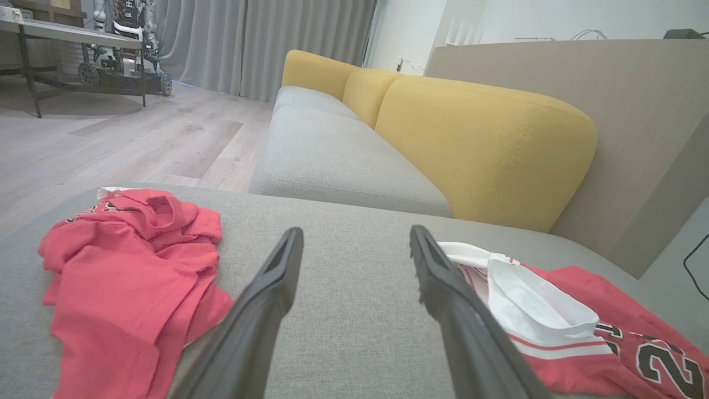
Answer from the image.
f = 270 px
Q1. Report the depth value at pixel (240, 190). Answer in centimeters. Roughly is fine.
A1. 121 centimeters

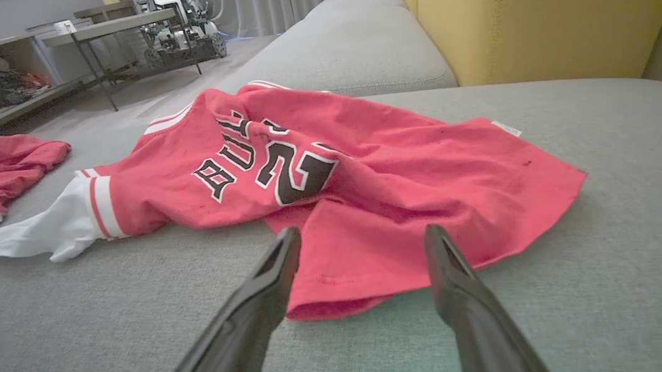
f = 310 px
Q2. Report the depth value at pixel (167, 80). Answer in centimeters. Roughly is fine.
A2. 252 centimeters

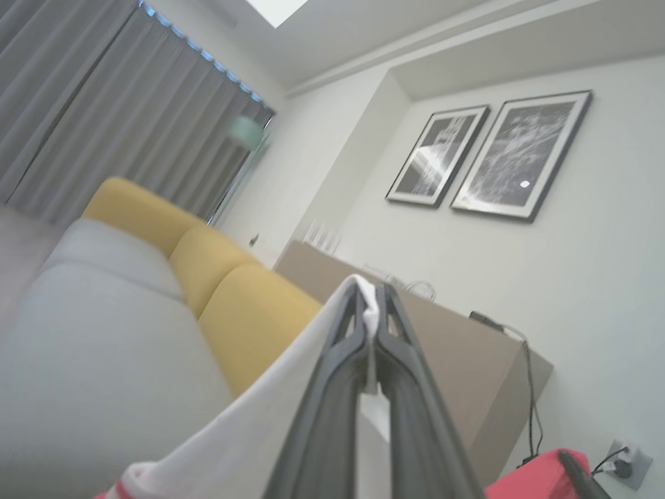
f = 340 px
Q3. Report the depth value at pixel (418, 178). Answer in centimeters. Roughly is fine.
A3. 184 centimeters

